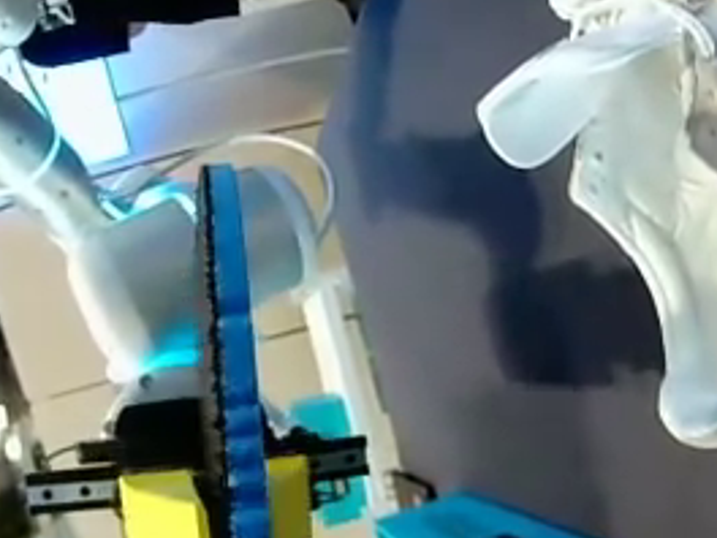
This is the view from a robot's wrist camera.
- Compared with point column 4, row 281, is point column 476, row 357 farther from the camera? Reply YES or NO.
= NO
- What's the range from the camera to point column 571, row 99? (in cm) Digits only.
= 21.4
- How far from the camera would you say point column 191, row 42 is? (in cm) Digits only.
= 214.4
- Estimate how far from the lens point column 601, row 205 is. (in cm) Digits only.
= 23.2
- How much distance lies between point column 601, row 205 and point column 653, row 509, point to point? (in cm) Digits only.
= 27.1
